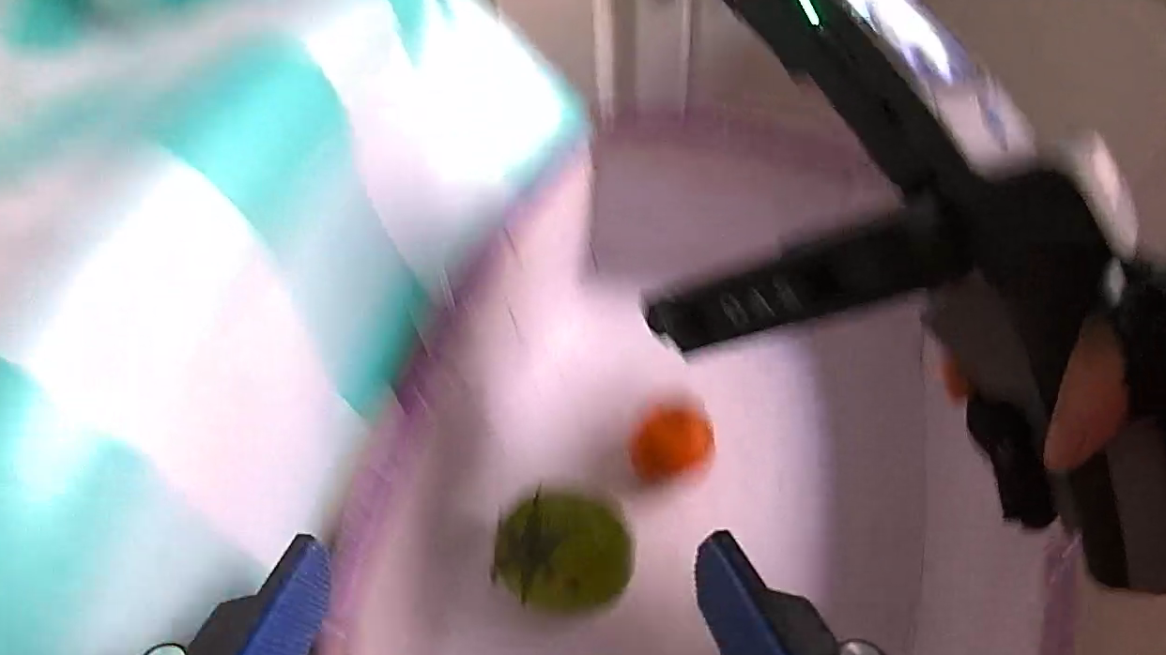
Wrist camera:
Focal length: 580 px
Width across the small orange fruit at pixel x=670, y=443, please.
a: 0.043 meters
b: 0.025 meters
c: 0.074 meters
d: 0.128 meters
a: 0.043 meters
